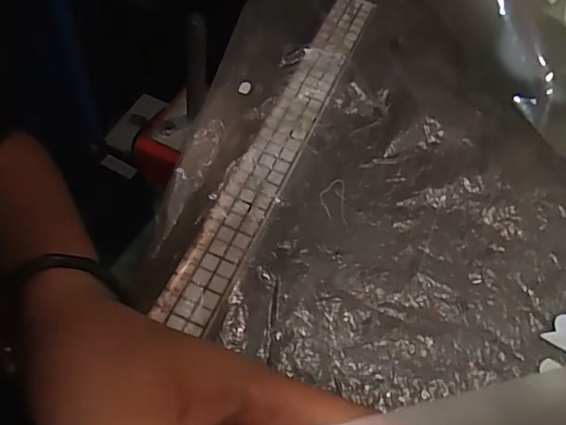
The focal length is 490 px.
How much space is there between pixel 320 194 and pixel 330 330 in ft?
0.28

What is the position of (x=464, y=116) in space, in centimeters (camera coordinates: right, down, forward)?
(12.8, -6.7, 35.7)

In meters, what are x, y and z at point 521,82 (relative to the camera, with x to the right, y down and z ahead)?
(0.170, -0.092, 0.365)

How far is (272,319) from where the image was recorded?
0.25 metres

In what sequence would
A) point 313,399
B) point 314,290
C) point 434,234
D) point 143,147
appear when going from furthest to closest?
point 143,147 → point 434,234 → point 314,290 → point 313,399

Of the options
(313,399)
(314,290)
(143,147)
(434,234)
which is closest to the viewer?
(313,399)

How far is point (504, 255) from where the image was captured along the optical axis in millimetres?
296

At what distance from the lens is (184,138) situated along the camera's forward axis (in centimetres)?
33.0

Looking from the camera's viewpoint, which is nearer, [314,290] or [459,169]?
[314,290]

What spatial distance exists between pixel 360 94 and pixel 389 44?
56 millimetres

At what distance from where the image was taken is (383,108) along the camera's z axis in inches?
13.67

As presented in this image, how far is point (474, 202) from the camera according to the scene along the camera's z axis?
1.027ft

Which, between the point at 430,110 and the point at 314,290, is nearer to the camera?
the point at 314,290

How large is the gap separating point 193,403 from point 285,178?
0.562 ft

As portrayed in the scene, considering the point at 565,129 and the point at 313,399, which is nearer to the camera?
the point at 313,399

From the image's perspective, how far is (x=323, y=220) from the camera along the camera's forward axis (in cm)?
29.6

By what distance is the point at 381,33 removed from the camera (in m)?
0.38

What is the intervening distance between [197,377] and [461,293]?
0.17m

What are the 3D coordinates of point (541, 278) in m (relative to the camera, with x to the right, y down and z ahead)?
(0.149, 0.039, 0.290)

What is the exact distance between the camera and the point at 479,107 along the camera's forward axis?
1.194 feet

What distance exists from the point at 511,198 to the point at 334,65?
15.0cm

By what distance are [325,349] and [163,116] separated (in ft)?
0.64

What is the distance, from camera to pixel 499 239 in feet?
0.98
